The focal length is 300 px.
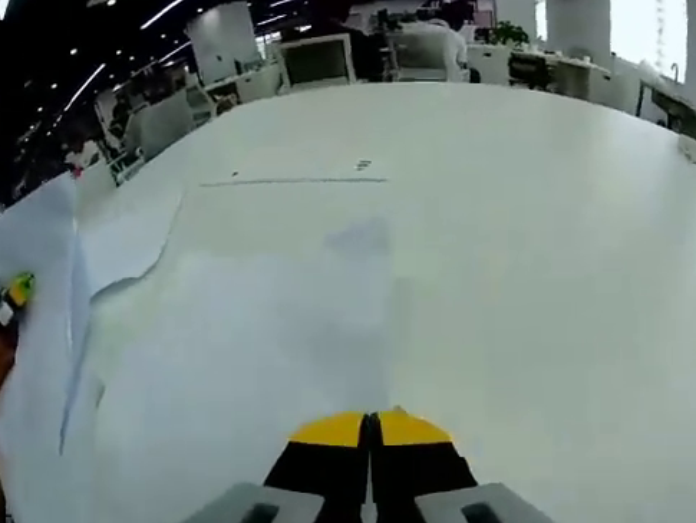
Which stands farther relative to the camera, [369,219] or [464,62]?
[464,62]

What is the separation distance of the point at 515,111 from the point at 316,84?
4.947ft

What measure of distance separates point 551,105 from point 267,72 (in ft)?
11.282

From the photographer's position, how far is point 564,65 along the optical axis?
206.0 cm

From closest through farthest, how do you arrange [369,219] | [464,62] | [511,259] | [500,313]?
[500,313] → [511,259] → [369,219] → [464,62]

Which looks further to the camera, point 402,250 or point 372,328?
point 402,250

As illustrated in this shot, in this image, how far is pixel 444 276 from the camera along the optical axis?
0.667 ft

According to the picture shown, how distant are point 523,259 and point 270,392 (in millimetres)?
198

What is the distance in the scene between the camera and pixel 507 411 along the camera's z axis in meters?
0.127

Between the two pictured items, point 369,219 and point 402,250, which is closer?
point 402,250

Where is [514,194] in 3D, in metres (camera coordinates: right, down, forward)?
(0.162, -0.068, 0.261)

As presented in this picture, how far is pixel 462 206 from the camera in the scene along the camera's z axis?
0.260 m

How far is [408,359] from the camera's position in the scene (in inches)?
6.42

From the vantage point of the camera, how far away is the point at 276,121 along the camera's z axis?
61.9 cm

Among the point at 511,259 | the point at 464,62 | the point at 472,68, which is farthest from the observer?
the point at 472,68

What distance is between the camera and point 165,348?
0.203m

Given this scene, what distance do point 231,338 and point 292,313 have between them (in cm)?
4.8

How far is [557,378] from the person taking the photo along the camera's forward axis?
13.1cm

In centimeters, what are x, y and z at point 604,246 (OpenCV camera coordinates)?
(21.9, -1.7, 19.0)

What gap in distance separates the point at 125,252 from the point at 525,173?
0.519 metres

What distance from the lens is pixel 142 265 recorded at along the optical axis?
0.299 metres

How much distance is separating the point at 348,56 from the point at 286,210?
1628mm

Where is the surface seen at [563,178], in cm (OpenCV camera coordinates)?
(24.3, -9.9, 27.3)
